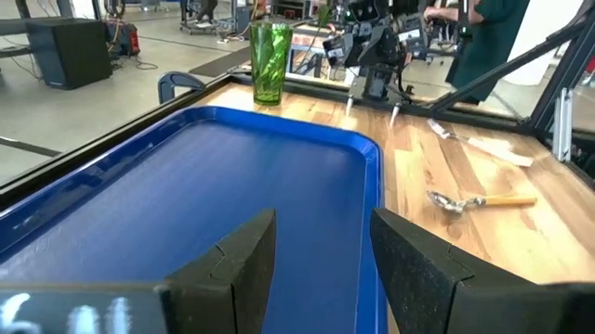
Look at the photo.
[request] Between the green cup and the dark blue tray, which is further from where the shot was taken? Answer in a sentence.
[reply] The green cup is more distant.
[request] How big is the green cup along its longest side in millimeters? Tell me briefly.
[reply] around 165 mm
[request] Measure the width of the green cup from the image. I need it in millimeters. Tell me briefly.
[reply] Best guess: 73 mm.
